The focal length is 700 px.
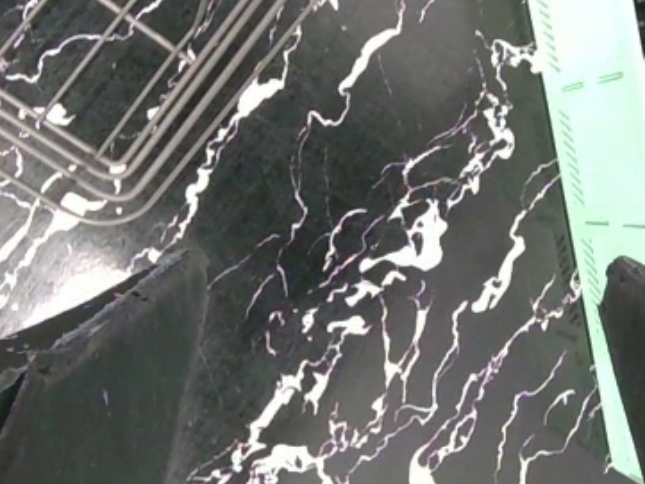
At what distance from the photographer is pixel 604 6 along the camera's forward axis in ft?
1.110

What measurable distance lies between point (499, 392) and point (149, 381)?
1.085 ft

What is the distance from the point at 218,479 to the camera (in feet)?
1.269

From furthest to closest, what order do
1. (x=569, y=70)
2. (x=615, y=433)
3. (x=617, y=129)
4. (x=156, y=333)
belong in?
(x=615, y=433) > (x=569, y=70) > (x=617, y=129) > (x=156, y=333)

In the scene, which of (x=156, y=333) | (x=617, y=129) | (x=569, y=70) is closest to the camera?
(x=156, y=333)

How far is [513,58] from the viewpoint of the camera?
406mm

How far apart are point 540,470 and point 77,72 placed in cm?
34.8

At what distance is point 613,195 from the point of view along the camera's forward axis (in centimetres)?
37.2

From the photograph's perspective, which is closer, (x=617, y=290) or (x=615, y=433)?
(x=617, y=290)

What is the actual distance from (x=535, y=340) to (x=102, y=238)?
254mm

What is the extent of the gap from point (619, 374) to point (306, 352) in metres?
0.266

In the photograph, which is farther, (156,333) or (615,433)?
(615,433)

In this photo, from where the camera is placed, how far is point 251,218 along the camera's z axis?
38.0 centimetres

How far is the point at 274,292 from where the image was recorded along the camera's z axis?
38.6cm

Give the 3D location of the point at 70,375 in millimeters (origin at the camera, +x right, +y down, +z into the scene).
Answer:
(-33, 17, 97)

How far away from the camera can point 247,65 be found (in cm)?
37.3

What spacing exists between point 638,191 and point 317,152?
0.173m

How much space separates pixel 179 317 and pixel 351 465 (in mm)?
287

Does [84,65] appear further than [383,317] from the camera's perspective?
No

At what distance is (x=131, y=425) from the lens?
11.8cm

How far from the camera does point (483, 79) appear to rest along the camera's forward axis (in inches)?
15.88

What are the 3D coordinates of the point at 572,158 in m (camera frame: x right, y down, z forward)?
(0.149, -0.050, 0.402)

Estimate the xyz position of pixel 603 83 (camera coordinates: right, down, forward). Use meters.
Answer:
(0.150, -0.085, 0.356)
